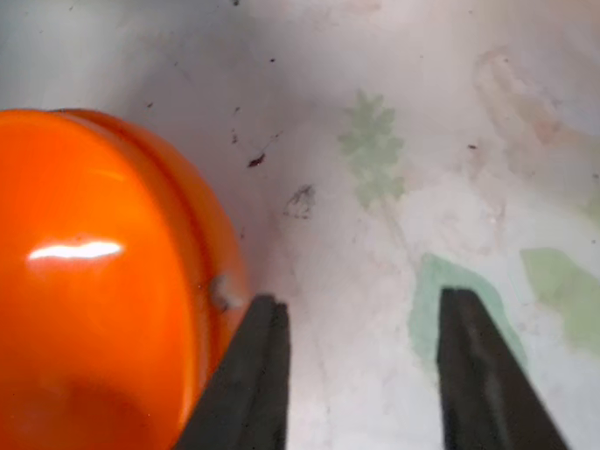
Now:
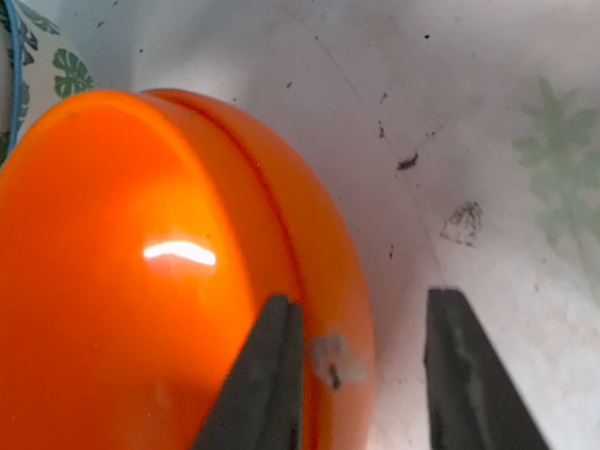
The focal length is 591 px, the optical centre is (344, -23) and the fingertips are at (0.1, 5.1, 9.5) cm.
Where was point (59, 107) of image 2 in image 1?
out of view
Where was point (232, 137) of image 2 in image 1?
[140, 145]
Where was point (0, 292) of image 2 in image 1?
out of view
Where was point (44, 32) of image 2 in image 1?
out of view
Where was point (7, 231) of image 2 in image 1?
out of view
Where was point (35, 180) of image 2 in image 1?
out of view
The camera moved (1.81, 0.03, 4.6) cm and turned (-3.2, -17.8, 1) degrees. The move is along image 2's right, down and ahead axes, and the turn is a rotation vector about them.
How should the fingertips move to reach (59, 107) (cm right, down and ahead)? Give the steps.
Same point in image 1: out of view, so can't triangulate
Depth ~ 14.3 cm
Right of the camera ~ -6.9 cm
Down from the camera ~ 2.9 cm
From the fingertips = (right, down, depth) - fingertips = (-6.9, 2.9, 14.3) - (0.1, 5.1, 9.5) = (-7.0, -2.2, 4.8) cm
Between the fingers? no
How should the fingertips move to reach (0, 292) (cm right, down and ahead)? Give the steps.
Same point in image 1: out of view, so can't triangulate
Depth ~ 15.6 cm
Right of the camera ~ -9.1 cm
Down from the camera ~ 7.8 cm
From the fingertips = (right, down, depth) - fingertips = (-9.1, 7.8, 15.6) - (0.1, 5.1, 9.5) = (-9.2, 2.7, 6.1) cm
Between the fingers? no
